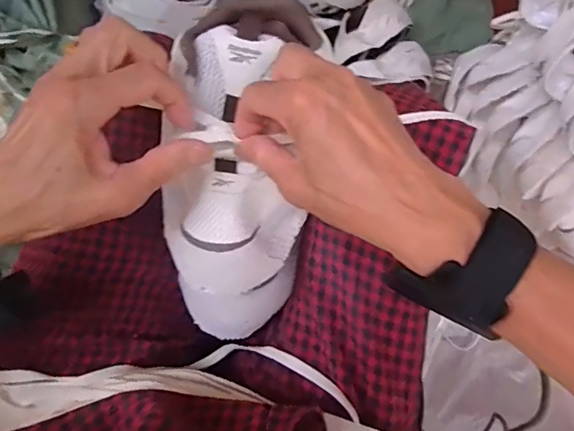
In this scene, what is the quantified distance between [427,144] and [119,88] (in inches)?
8.24

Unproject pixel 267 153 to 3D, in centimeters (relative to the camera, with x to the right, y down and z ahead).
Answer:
(-1.1, -3.8, 29.0)

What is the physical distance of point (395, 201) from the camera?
23.4 centimetres

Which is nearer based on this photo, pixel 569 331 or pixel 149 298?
pixel 569 331

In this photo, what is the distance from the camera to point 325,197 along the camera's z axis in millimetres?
255

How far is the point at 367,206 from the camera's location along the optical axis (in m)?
0.24

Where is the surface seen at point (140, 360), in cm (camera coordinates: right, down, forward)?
(-10.9, 10.8, 38.6)

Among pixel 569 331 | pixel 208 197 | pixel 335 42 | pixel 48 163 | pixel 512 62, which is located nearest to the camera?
pixel 569 331

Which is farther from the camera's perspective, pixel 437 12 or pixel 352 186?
pixel 437 12

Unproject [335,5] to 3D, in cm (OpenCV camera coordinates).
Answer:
(8.6, -36.9, 81.9)

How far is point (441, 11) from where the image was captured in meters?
0.89

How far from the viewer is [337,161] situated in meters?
0.24

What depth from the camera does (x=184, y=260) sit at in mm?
338

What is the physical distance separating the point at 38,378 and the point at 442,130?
337 millimetres

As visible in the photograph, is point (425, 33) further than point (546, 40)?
Yes

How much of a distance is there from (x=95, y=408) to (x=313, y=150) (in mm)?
217

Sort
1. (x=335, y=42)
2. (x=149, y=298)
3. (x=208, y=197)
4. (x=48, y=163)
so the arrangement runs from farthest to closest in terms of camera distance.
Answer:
(x=335, y=42) → (x=149, y=298) → (x=208, y=197) → (x=48, y=163)

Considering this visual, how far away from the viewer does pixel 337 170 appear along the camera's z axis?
0.804 ft

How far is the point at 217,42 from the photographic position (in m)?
0.32

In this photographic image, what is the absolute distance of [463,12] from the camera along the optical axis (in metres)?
0.89

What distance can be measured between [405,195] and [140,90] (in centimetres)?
15.9

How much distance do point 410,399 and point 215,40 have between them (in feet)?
0.93

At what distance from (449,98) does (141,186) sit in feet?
2.11
